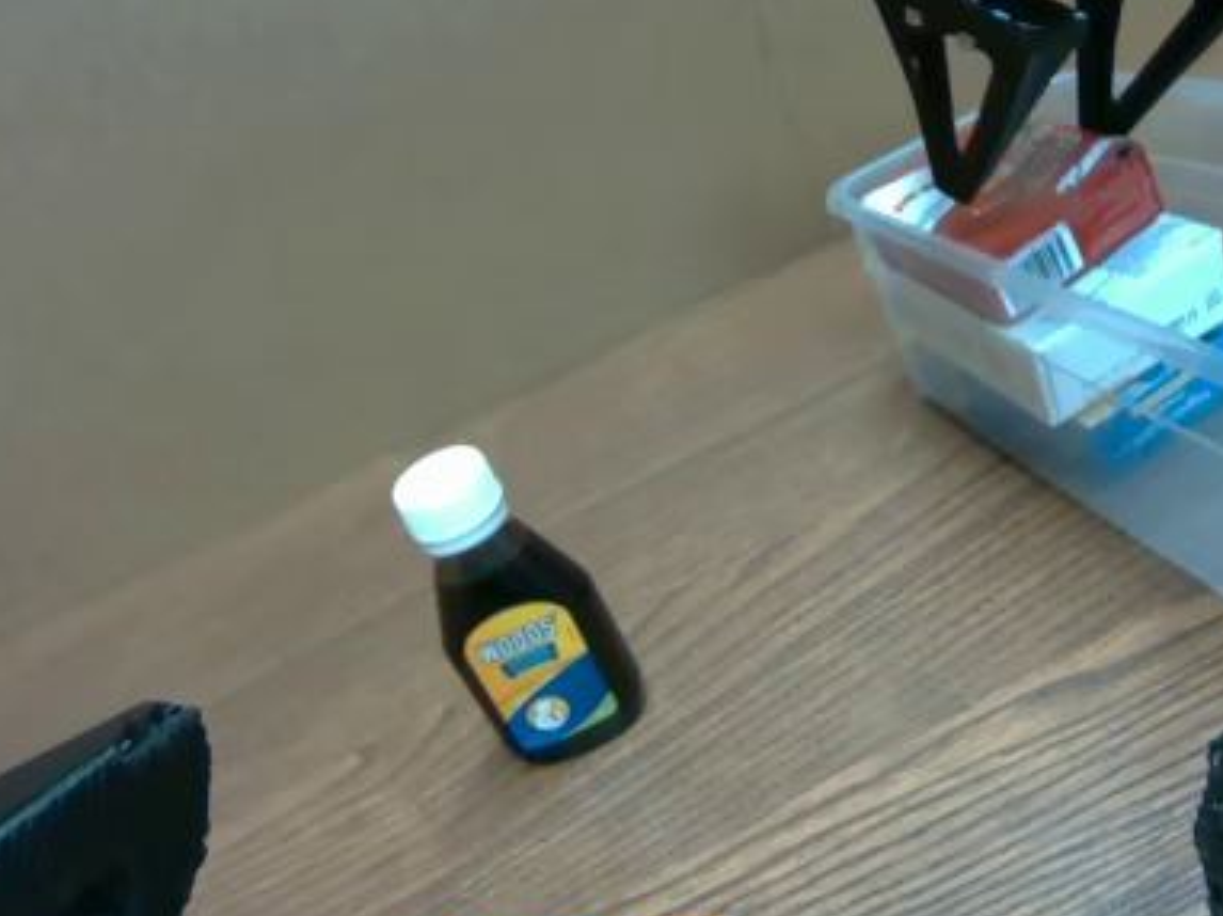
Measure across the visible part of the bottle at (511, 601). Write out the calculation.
Actual size ≈ 4.8 cm
Edge pixels: (443, 640), (576, 564)
Apparent size = √((576 - 443)² + (640 - 564)²) = 153 px
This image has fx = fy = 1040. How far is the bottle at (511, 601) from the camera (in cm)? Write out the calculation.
Depth = focal length · actual size / apparent size = 1040 · 4.8 / 153 = 32.6 cm
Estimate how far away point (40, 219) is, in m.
0.51
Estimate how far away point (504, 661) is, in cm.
32.5
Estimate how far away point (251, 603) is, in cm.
52.6
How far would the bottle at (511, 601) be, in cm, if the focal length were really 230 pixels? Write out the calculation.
Depth = focal length · actual size / apparent size = 230 · 4.8 / 153 = 7.2 cm
